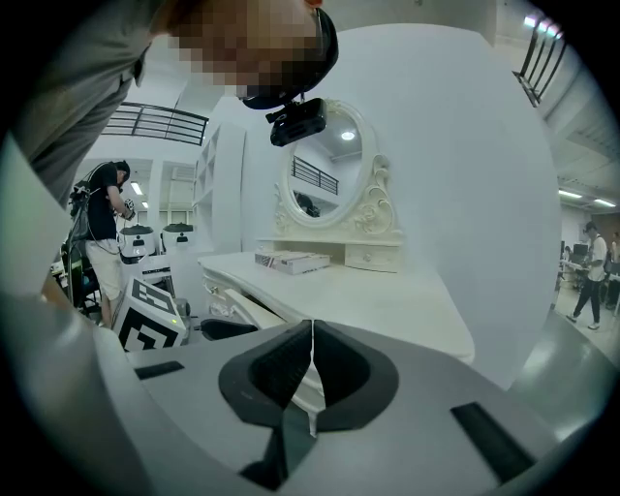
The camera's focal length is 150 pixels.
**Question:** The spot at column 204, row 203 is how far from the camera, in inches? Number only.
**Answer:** 54.9

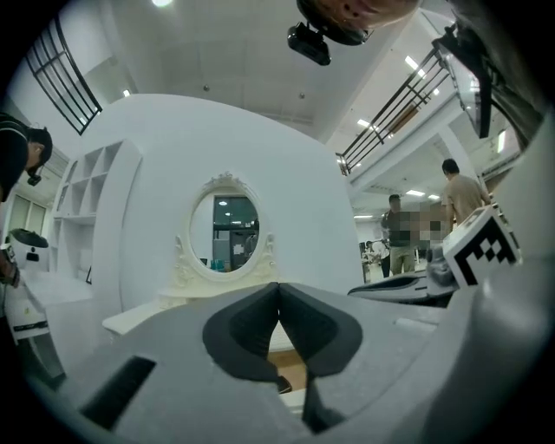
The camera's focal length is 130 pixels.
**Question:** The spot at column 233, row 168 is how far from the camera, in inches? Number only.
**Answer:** 36.4

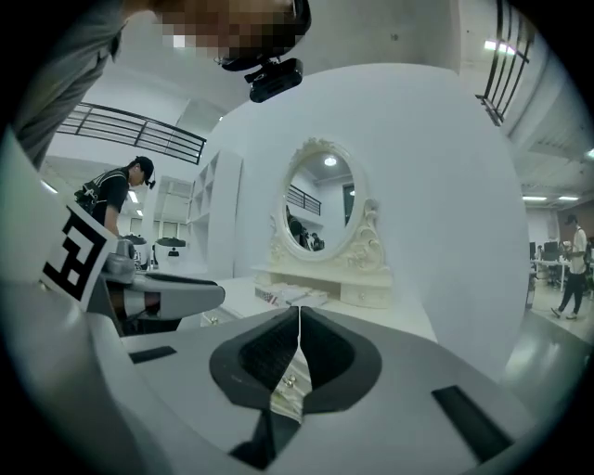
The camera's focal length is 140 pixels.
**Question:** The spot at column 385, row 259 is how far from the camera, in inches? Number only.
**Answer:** 20.6

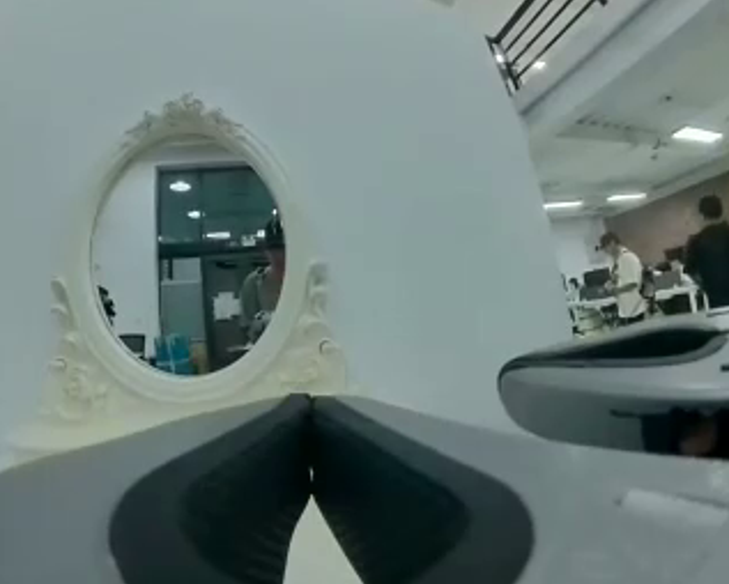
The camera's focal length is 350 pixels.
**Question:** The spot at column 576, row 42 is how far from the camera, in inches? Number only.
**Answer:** 87.6

